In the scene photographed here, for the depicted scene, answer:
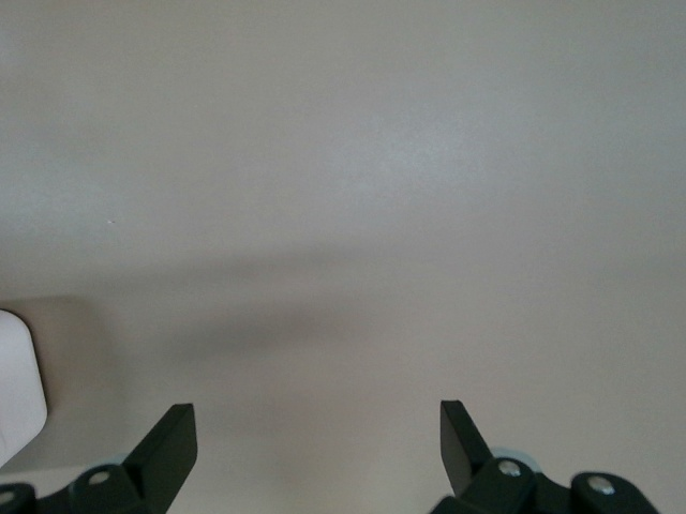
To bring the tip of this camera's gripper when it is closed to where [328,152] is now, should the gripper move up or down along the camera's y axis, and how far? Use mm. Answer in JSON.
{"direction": "up", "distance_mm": 198}

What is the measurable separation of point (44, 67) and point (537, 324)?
2.419 feet

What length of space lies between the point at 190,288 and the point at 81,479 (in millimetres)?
491

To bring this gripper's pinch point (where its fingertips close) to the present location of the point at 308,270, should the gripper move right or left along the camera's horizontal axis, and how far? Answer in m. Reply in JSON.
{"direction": "left", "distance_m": 0.040}

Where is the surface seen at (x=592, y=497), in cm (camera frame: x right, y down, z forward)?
(5.5, 5.3, 9.1)

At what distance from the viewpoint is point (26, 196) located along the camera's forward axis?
1.817ft

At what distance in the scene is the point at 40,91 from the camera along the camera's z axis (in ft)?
1.751

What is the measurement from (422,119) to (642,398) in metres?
0.502

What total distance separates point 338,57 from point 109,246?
39.6 centimetres

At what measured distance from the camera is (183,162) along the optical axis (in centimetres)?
54.5

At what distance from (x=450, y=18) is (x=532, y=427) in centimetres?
56.8

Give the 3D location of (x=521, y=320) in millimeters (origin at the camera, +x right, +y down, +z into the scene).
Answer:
(243, 86, 572)

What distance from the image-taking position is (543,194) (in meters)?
0.545

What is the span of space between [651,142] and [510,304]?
275 millimetres

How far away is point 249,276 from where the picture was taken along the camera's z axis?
56.7cm

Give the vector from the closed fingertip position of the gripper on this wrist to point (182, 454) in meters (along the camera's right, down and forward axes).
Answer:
(-0.045, 0.007, -0.023)

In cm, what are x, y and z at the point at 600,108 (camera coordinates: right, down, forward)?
(32.8, -19.3, 52.8)

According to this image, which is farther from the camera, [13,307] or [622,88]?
[13,307]

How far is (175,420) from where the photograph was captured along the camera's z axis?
14.2cm

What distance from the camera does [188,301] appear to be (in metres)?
0.573

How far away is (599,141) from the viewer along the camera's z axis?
0.535 metres

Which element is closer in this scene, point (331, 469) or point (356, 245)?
point (356, 245)

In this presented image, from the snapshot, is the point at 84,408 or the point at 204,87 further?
the point at 84,408

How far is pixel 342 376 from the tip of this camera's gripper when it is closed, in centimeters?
43.6

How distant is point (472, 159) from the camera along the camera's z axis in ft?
1.772
